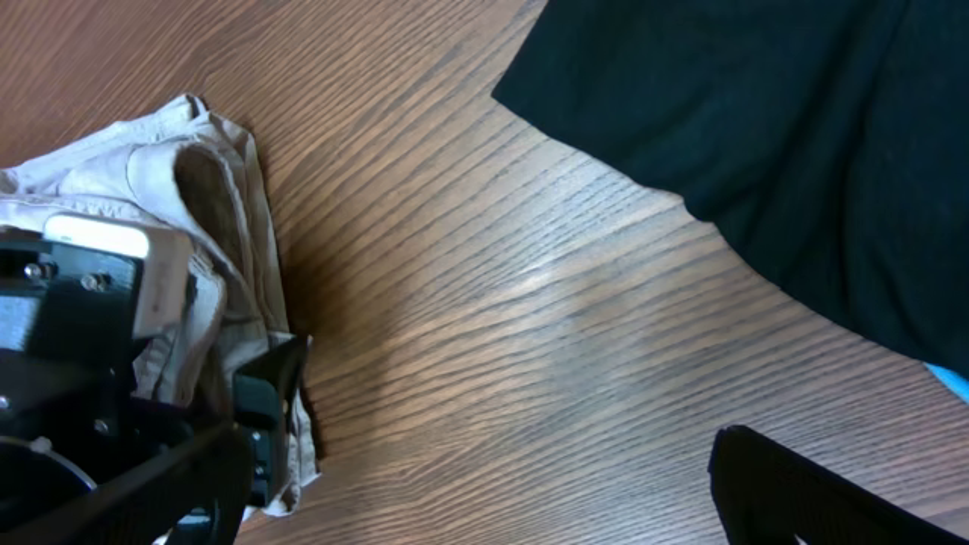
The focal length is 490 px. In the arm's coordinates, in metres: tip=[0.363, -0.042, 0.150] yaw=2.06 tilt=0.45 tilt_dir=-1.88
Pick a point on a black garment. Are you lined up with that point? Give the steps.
Black garment: pixel (775, 108)
Going straight down, the gripper lands at: (583, 307)
Error right in the picture ≈ 0.076 m
Error up in the picture ≈ 0.089 m
Picture right, in the arm's axes = (cos(yaw), sin(yaw)) = (cos(2.06), sin(2.06)) = (-0.470, 0.883)
Picture up, in the arm's axes = (-sin(yaw), cos(yaw)) = (-0.883, -0.470)
Move = error right * picture right + error up * picture up = 0.076 * (-0.470, 0.883) + 0.089 * (-0.883, -0.470) = (-0.114, 0.025) m
New position = tip + move = (0.363, -0.042) + (-0.114, 0.025) = (0.249, -0.017) m
Distance to move = sqrt((-0.114)^2 + 0.025^2) = 0.117 m
Lined up (within 0.02 m)? 0.117 >= 0.02, so no
